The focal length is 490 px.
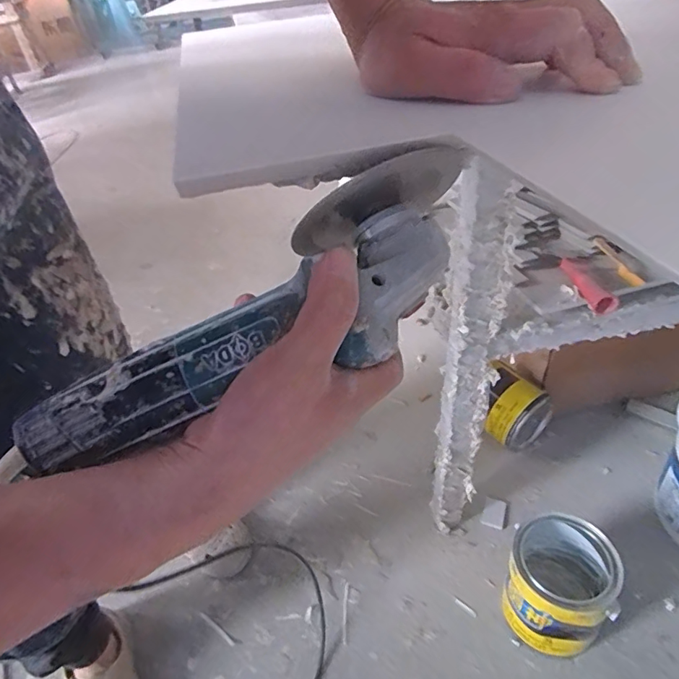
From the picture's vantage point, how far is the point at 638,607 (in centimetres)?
77.9

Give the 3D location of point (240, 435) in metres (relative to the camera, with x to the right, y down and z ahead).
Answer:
(-0.046, 0.045, 0.226)

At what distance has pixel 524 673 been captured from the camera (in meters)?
0.731

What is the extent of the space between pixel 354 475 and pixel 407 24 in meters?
0.895

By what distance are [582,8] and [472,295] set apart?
0.363 meters

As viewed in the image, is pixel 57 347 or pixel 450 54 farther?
pixel 57 347

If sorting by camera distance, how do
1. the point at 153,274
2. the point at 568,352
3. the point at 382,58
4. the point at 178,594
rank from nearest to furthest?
the point at 382,58, the point at 178,594, the point at 568,352, the point at 153,274

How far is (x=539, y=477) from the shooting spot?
99.1 cm

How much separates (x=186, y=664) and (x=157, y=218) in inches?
73.50

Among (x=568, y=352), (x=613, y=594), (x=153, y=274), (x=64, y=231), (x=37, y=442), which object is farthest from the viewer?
(x=153, y=274)

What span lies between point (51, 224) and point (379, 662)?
2.534 ft

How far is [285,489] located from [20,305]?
0.678 metres

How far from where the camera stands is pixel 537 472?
100.0 cm

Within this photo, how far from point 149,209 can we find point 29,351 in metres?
1.928

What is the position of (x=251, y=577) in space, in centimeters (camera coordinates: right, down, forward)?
(-16.1, 43.6, 89.6)

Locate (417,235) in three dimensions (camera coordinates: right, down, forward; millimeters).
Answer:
(42, -56, 261)

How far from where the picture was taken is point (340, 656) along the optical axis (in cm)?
78.1

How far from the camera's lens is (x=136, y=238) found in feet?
6.886

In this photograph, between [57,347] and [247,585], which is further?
[247,585]

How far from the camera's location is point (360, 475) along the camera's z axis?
1042mm

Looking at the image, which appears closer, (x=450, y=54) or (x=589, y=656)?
(x=450, y=54)

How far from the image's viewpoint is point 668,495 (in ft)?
2.757

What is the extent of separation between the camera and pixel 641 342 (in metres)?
1.126
